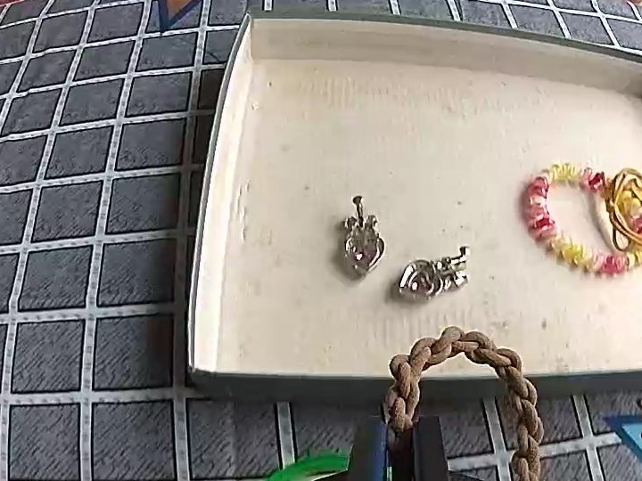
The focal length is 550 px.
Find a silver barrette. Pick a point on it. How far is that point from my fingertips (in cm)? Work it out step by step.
Where the fingertips would meet: pixel (399, 435), depth ≈ 13.1 cm
Silver barrette: pixel (441, 275), depth ≈ 24.3 cm
Ahead = object depth - fingertip depth = 24.3 - 13.1 = 11.2 cm
Right of the fingertips ≈ 1.8 cm
Down from the fingertips ≈ -4.2 cm
Total distance = √(ahead² + right² + down²) = √(11.2² + 1.8² + (-4.2)²) = 12.1 cm
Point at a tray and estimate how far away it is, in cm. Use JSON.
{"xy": [427, 118], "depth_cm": 29.2}
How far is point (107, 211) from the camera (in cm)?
24.2
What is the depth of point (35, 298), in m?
0.21
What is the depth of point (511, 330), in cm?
24.1
